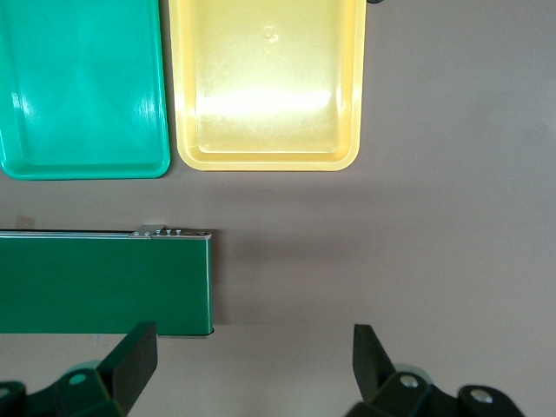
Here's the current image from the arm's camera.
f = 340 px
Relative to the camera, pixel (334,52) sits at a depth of 487 millimeters.
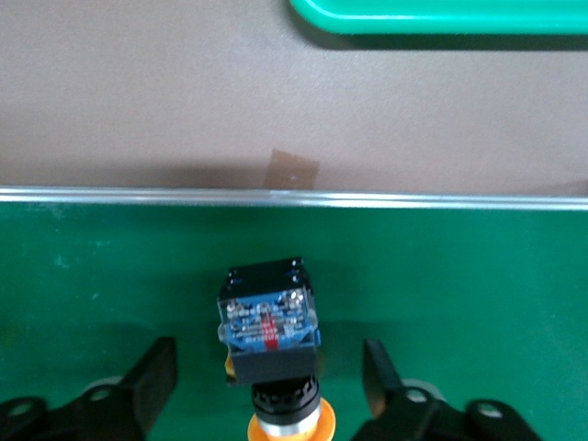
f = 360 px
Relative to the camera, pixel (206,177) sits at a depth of 212 millimeters.
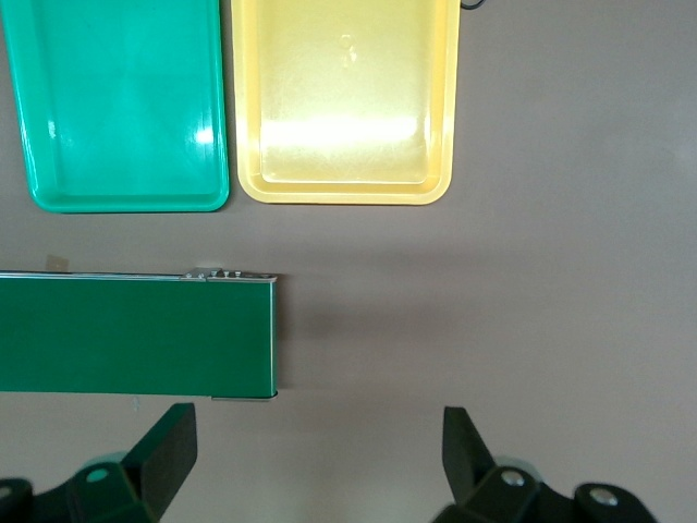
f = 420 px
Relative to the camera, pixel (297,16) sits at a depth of 511 millimeters.
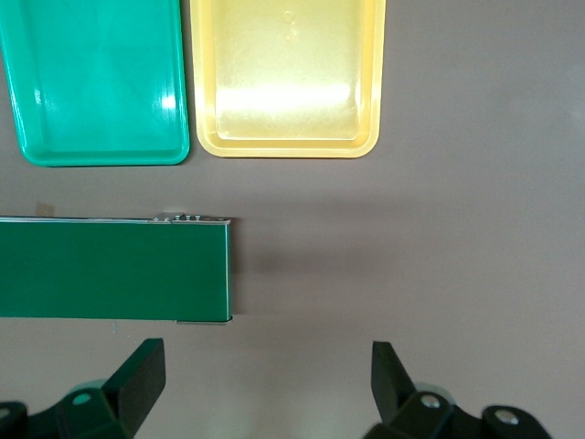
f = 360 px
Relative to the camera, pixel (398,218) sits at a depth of 566 millimeters.
